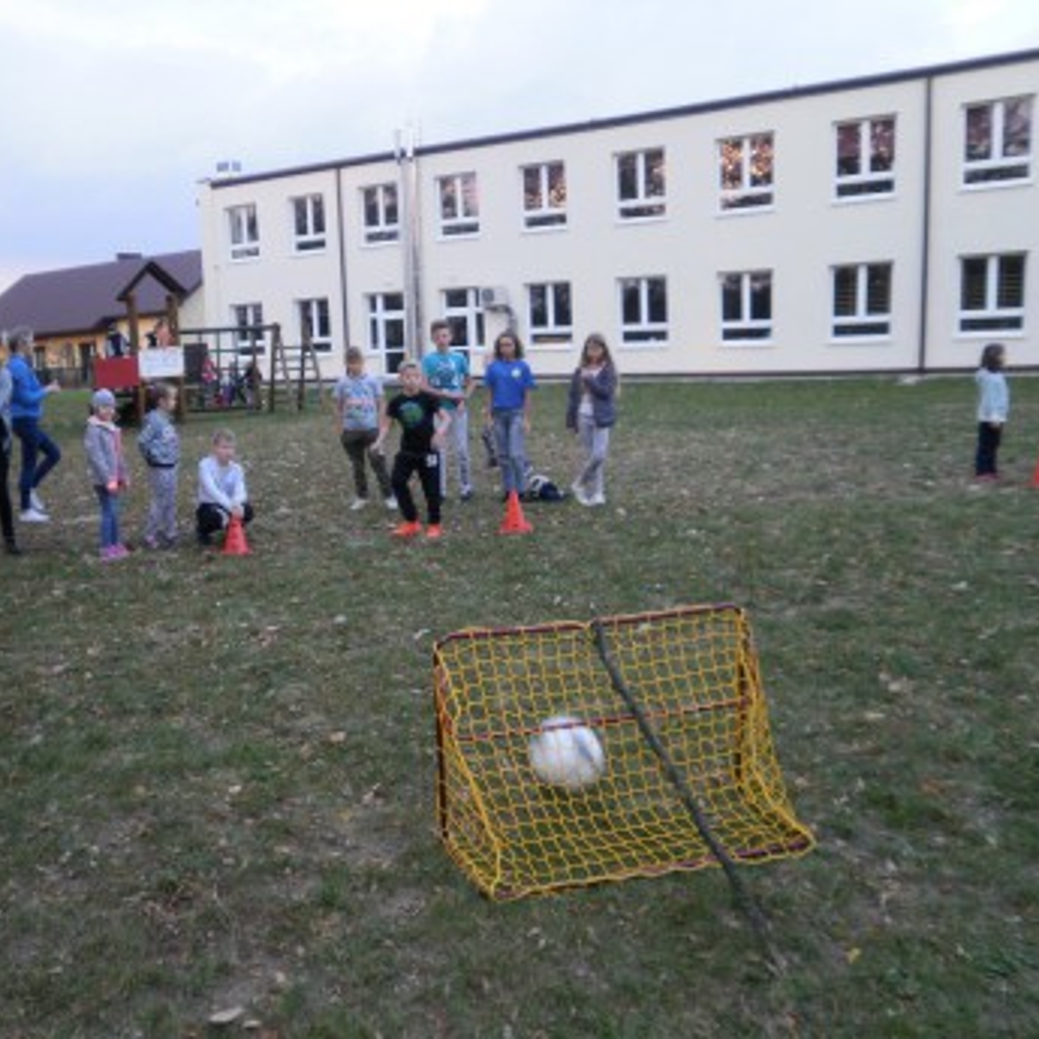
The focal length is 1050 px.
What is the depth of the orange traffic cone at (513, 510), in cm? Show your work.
Edge pixels: (515, 491), (515, 534)
Physical size ≈ 37.6 cm
Size in pixels = 534 - 491 = 43 px
Distance = focal length · physical size / size in pixels = 1050 · 37.6 / 43 = 918.1 cm
